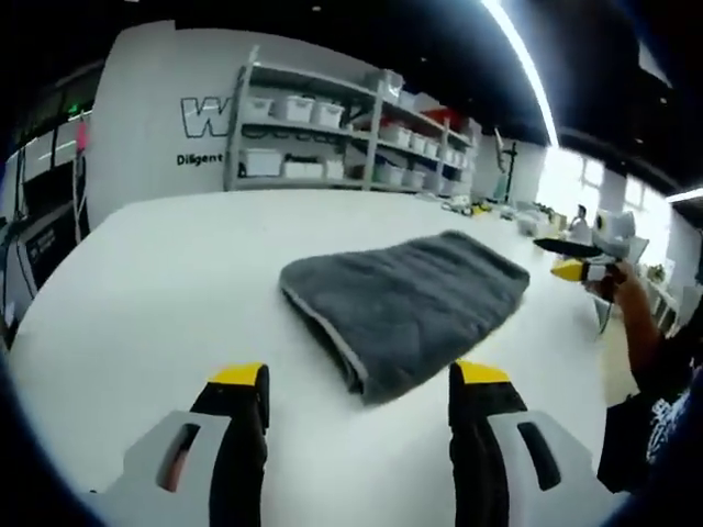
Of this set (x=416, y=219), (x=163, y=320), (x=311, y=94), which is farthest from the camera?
(x=311, y=94)

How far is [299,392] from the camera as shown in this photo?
0.466 feet

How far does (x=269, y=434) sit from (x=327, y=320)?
9.9 centimetres

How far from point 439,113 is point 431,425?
17.590 ft

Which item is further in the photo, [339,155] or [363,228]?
[339,155]

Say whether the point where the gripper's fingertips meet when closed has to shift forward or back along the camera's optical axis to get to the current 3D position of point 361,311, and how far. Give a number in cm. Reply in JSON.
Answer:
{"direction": "forward", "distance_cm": 7.4}

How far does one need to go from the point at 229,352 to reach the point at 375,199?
38.69 inches

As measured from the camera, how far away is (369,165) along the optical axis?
8.635 feet

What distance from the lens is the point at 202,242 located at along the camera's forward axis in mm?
353

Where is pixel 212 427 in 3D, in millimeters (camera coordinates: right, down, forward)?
(-52, 60, 58)

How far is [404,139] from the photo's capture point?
2.902m

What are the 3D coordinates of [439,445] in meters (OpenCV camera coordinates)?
(0.054, 0.117, 0.110)

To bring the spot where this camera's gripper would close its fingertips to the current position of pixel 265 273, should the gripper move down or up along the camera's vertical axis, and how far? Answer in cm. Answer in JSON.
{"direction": "up", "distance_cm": 3.7}

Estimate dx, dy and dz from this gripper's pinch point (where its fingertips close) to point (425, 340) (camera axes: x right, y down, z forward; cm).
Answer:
(5.8, 1.1, 4.9)

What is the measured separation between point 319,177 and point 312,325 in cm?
264.0

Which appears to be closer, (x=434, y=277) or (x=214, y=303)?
(x=214, y=303)

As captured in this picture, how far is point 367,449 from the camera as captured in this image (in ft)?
0.354

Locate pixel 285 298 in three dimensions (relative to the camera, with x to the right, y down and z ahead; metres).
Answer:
(-0.077, 0.038, 0.247)

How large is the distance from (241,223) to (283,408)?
44.4 cm

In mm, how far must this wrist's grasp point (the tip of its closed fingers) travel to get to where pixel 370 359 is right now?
32

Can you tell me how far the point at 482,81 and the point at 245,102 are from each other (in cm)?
353.4

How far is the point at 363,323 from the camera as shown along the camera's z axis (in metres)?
0.183

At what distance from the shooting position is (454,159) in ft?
12.507

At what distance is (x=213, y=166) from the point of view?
2.094 m

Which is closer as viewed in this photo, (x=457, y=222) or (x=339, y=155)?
(x=457, y=222)

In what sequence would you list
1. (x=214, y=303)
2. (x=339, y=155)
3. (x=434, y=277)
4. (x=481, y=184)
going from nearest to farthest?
(x=214, y=303)
(x=434, y=277)
(x=339, y=155)
(x=481, y=184)

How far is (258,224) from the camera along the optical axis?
0.482 m
